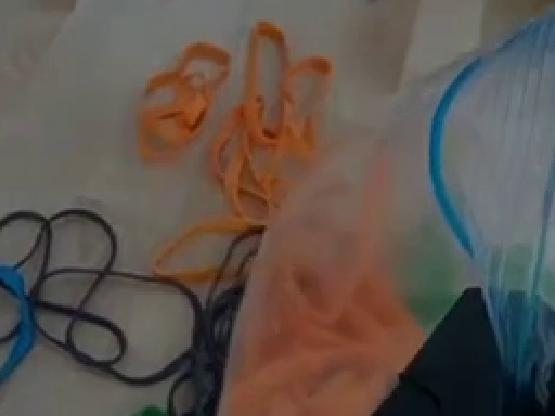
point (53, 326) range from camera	31 cm
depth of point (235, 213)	35 cm
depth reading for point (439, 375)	7 cm
